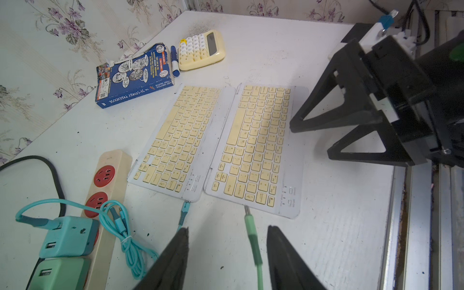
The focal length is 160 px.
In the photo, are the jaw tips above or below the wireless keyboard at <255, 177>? below
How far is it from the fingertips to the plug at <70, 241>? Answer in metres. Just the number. 0.222
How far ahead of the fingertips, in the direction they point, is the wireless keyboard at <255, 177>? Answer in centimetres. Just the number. 14.8
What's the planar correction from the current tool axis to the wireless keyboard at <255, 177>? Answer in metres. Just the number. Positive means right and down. [0.042, 0.078]
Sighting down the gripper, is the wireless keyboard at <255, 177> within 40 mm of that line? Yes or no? no
